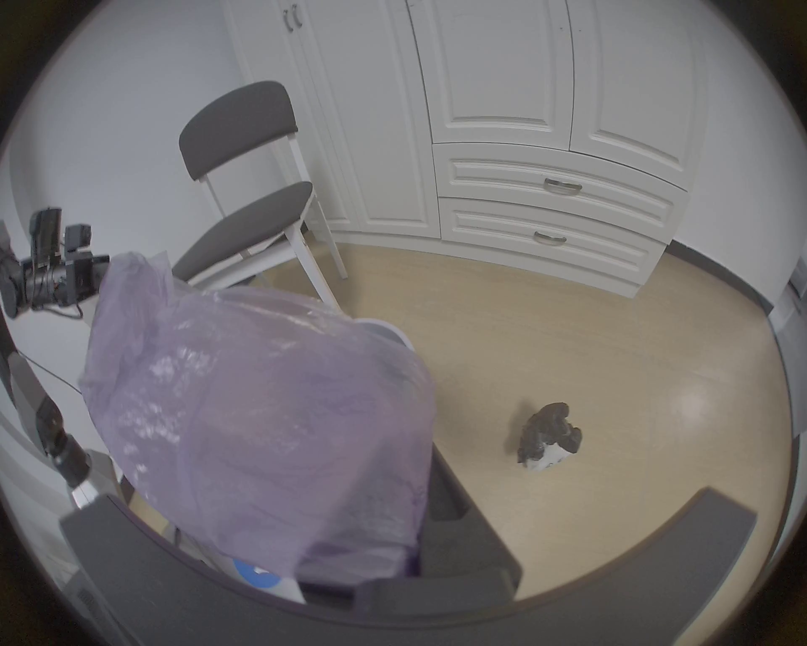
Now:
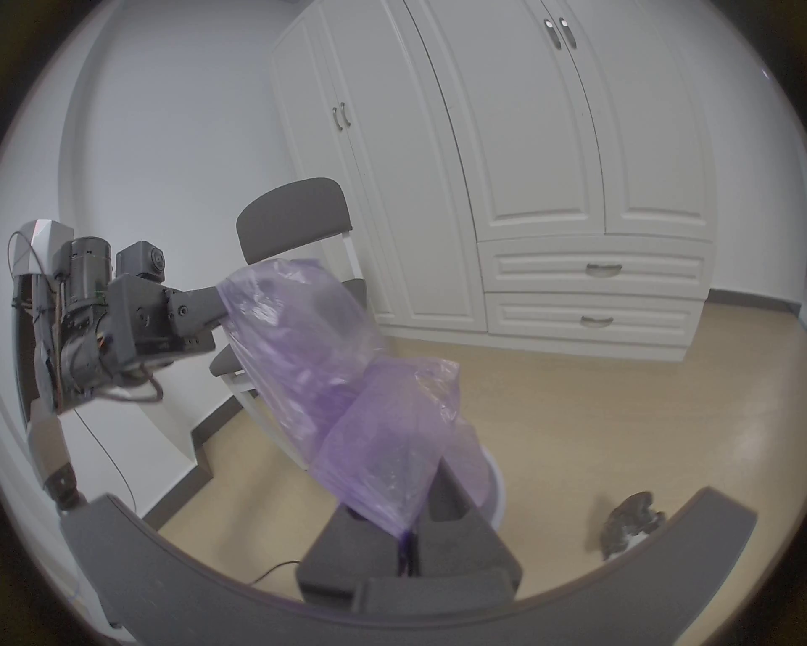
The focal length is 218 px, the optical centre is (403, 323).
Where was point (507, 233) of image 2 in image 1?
[463, 136]
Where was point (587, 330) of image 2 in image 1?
[539, 246]
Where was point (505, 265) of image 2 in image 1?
[459, 170]
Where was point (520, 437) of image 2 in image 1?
[458, 338]
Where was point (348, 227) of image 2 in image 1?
[294, 129]
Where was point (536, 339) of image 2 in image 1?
[488, 249]
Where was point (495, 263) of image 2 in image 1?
[450, 167]
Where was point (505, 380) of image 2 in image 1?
[452, 286]
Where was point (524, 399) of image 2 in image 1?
[468, 305]
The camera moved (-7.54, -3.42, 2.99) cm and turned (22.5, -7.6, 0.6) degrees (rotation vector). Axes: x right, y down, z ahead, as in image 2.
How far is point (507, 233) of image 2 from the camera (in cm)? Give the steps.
In image 1: (463, 136)
Lens distortion: too large to triangulate
Depth by eye: about 61.1 cm
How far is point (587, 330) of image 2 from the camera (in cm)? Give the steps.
In image 1: (539, 246)
Lens distortion: too large to triangulate
Depth by eye: about 61.3 cm
